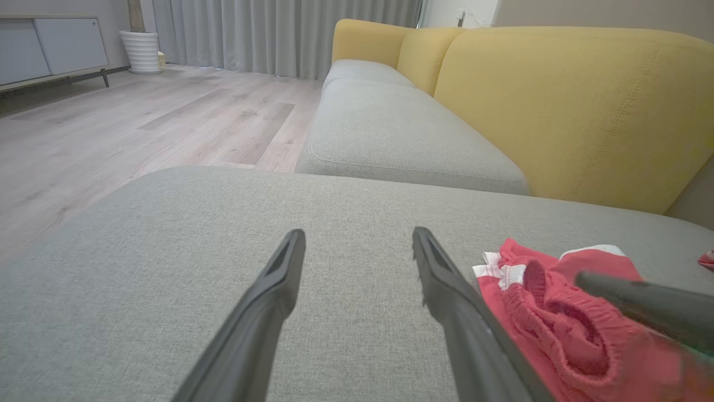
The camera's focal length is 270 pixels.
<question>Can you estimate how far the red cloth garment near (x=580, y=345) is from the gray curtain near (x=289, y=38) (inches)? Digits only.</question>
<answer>151.6</answer>
